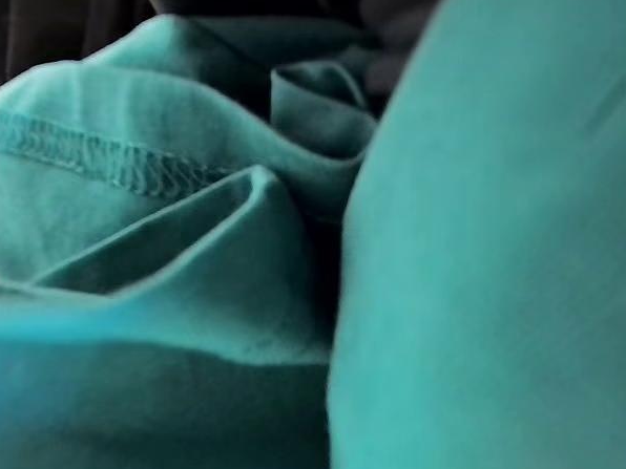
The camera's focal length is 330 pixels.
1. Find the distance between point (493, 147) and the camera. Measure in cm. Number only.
3.6
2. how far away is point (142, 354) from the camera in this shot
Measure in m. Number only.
0.076
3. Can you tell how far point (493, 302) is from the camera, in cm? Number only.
6.0
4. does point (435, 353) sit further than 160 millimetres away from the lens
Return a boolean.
False
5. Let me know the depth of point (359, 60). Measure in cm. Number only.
9.2
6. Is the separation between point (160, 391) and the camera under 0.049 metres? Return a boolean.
False
